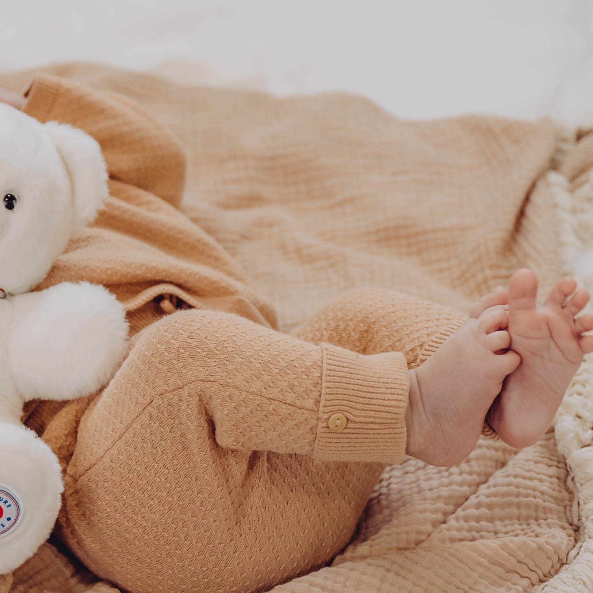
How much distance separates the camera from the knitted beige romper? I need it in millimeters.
604 mm or so.
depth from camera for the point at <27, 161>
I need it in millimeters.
627 mm, roughly.
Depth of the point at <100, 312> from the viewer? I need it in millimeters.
It's 636 mm away.
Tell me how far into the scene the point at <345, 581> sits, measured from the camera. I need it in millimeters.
I'd say 623 mm.
